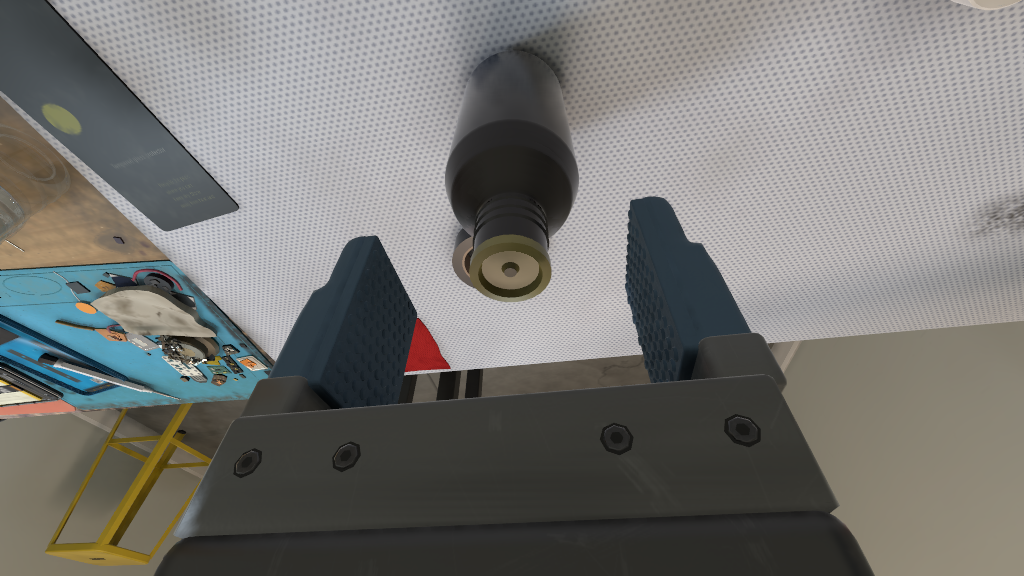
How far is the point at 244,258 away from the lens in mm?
318

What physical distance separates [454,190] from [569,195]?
4.4 centimetres

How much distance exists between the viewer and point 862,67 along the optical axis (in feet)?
0.708

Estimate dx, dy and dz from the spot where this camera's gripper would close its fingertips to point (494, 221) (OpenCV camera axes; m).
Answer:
(-0.005, -0.014, 0.000)

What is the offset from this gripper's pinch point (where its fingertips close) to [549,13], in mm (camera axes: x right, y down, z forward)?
(19, -129, 69)

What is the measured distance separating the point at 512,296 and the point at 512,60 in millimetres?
129

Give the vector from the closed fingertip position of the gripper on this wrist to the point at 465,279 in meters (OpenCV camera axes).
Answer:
(-0.035, 0.001, 0.176)

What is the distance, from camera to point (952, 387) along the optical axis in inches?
35.78

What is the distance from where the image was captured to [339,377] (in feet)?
0.309

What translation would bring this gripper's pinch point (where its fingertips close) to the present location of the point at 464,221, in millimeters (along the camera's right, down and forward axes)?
(-18, -19, 29)

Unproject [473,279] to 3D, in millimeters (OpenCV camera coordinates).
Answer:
(-13, -3, 132)

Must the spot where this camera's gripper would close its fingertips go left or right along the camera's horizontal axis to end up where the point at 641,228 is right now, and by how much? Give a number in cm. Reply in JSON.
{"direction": "right", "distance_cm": 3.4}

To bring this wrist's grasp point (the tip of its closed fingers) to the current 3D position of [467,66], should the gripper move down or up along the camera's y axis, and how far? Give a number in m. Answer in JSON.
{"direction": "up", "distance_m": 0.112}

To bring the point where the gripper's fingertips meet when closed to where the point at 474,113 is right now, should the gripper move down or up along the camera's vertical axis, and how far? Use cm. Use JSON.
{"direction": "up", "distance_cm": 6.3}

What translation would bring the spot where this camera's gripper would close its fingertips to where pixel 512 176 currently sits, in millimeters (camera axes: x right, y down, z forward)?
(1, -32, 11)

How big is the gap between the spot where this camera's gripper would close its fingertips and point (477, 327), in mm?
253

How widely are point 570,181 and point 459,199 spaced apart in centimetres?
4.3

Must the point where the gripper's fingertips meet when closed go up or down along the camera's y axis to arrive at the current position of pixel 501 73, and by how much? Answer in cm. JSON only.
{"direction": "up", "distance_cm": 9.1}

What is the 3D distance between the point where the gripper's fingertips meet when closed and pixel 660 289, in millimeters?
54

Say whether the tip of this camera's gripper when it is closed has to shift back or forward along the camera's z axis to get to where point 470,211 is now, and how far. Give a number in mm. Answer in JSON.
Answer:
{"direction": "forward", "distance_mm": 20}
